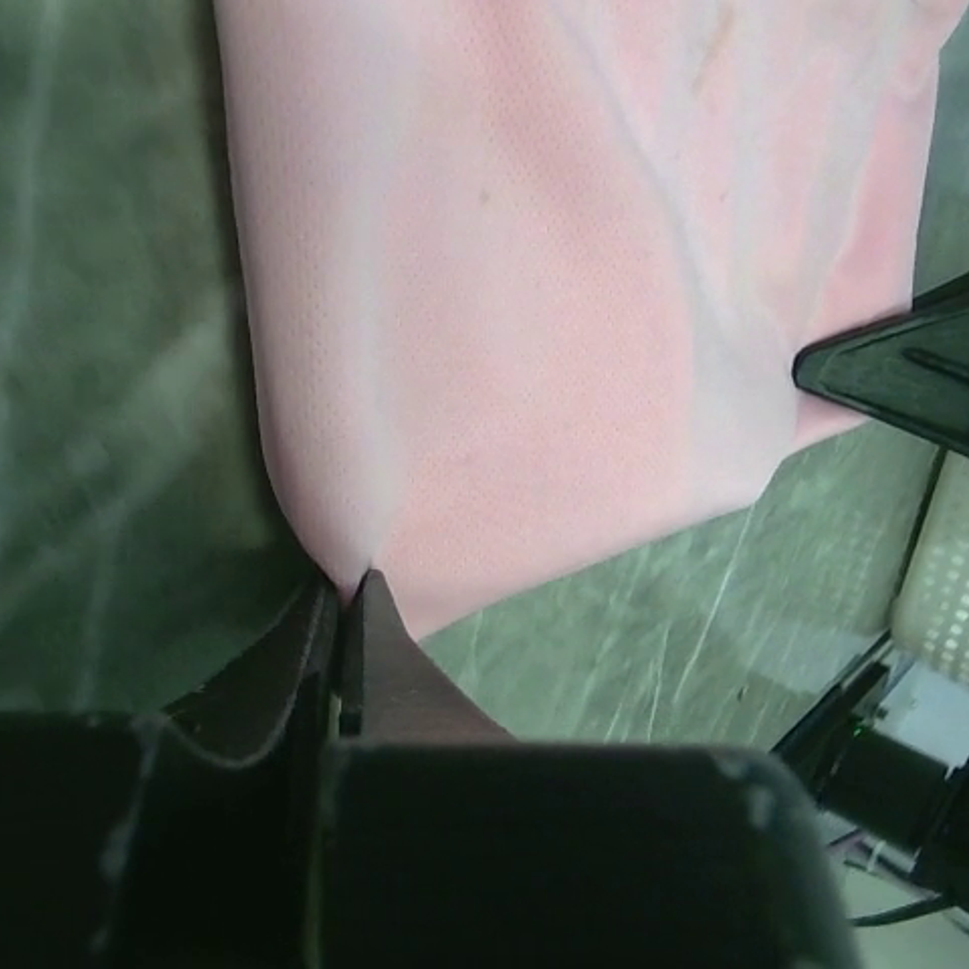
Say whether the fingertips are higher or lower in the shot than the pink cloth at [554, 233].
Lower.
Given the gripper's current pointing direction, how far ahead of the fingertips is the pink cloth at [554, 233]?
About 0.064 metres.
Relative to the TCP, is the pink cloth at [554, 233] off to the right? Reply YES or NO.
YES.
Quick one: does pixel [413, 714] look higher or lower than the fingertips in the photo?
Lower.
